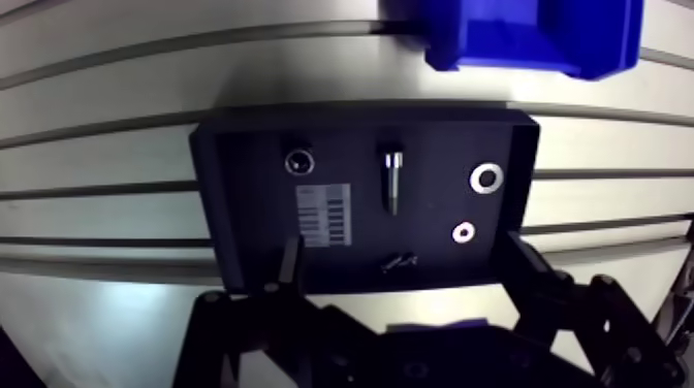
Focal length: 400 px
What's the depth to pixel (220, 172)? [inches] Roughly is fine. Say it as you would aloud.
Nine inches

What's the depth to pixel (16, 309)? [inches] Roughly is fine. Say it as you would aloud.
Thirteen inches

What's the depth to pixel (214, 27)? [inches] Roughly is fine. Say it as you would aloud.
Eight inches

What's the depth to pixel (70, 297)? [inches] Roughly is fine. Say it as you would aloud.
Twelve inches

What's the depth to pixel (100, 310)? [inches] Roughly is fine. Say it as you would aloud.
Thirteen inches

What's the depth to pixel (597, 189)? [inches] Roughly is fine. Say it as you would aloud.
Eleven inches

